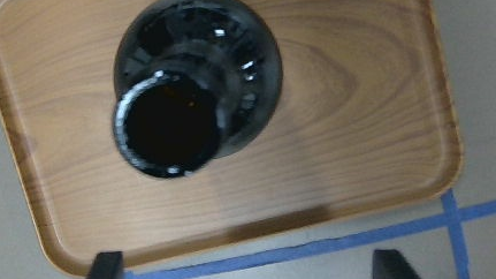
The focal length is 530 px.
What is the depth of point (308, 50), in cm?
37.3
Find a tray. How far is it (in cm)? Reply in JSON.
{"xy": [360, 137], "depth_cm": 37.9}
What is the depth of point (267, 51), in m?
0.227
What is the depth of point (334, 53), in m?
0.373
